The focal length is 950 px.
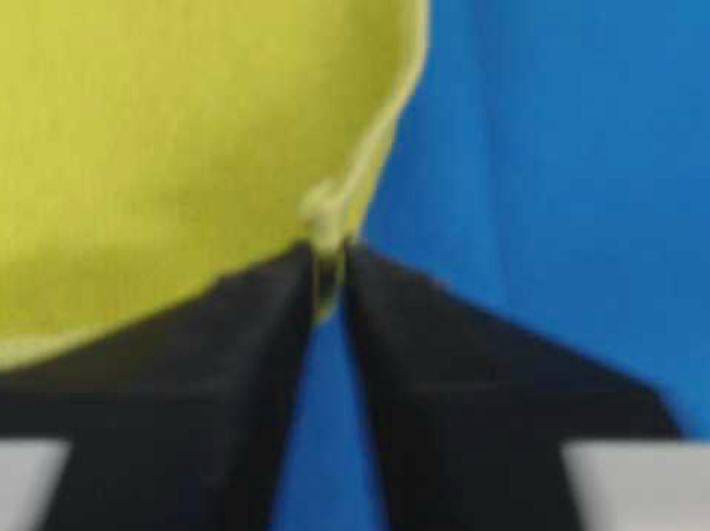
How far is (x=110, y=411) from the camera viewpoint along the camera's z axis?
76 mm

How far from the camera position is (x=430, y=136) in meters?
0.197

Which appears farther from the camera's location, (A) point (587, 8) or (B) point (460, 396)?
(A) point (587, 8)

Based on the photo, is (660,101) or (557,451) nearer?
(557,451)

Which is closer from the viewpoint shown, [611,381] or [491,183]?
[611,381]

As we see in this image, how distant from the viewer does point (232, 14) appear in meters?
0.189

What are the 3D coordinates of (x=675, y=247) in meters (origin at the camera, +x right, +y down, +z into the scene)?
(0.067, -0.004, 0.200)

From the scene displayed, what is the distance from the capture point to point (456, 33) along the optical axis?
0.661 ft

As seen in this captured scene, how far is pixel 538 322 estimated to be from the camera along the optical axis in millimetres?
194

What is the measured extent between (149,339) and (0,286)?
9.7 cm

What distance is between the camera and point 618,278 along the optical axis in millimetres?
198

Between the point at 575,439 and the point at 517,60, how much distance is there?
0.467ft

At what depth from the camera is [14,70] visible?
0.185 meters

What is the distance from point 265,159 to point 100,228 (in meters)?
0.035

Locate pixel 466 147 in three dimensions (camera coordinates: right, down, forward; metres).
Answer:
(0.023, -0.025, 0.198)

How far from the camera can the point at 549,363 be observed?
3.48 inches

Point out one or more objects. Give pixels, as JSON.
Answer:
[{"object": "hem", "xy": [325, 211]}]
